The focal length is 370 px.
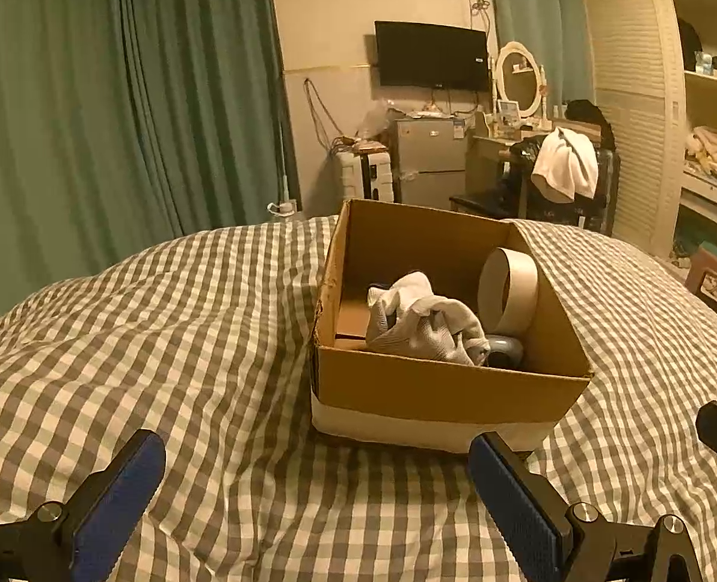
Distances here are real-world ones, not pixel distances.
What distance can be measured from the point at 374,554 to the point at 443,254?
0.305 meters

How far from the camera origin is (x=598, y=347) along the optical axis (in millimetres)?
358

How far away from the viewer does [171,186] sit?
6.819ft

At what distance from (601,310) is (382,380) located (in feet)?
1.226

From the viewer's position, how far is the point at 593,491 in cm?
21.9

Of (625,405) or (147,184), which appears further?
(147,184)

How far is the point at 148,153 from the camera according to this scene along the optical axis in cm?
190.0

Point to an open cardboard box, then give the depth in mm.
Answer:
[445, 392], 211 mm

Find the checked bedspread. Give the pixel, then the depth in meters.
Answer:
(222, 338), 0.301 meters

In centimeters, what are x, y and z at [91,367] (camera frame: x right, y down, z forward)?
(-18.2, 4.9, 20.1)

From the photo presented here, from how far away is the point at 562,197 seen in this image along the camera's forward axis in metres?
1.213

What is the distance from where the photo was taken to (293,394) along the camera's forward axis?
284 millimetres

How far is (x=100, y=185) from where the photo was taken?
1378 millimetres

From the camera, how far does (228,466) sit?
0.227m

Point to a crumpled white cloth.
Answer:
(421, 317)

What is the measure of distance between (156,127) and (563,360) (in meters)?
2.407

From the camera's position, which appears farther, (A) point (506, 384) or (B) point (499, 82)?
(B) point (499, 82)

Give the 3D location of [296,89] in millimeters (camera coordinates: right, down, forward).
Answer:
(-339, -1244, 2006)

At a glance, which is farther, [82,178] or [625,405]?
[82,178]

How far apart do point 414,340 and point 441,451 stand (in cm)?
9.8
